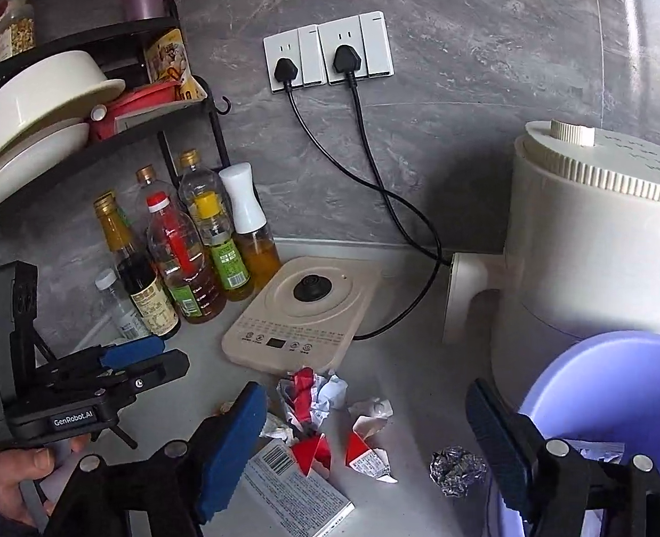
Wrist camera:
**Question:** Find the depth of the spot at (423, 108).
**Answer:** Measured from the camera, the spot at (423, 108) is 14.3 inches away.

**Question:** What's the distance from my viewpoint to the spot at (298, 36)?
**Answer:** The picture puts the spot at (298, 36) at a depth of 14.1 inches.

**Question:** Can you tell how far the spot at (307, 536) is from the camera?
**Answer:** The depth of the spot at (307, 536) is 8.0 inches.

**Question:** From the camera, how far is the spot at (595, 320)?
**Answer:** Relative to the camera, the spot at (595, 320) sits at a depth of 6.5 inches.

